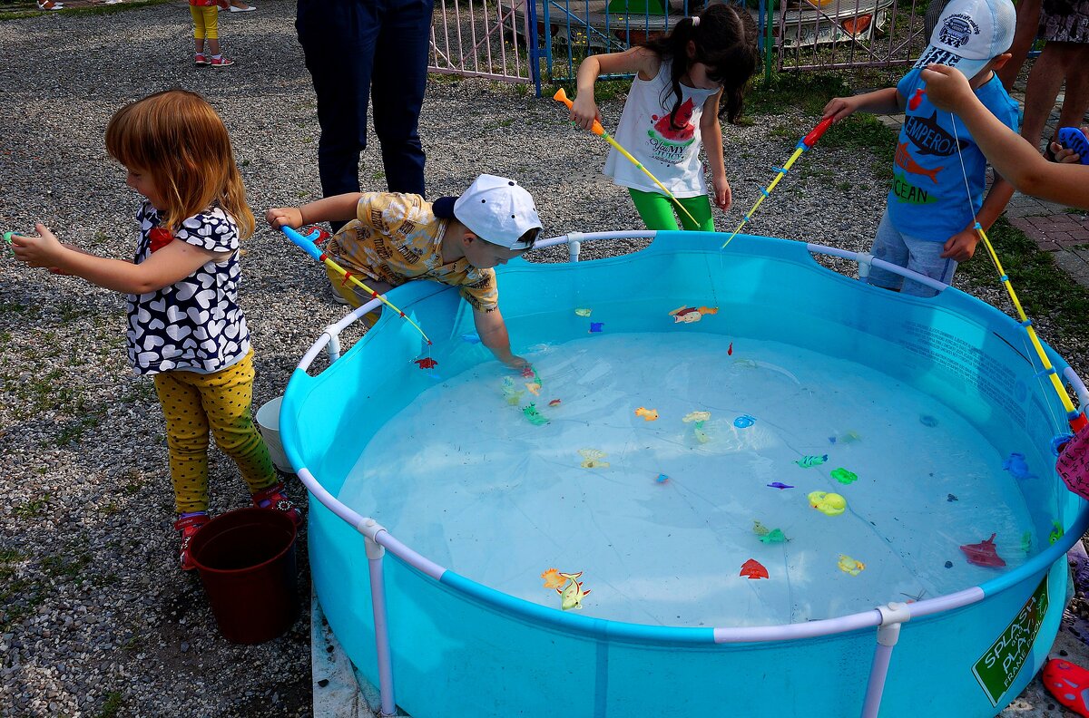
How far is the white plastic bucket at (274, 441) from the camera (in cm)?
302.5
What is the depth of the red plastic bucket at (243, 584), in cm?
242.4
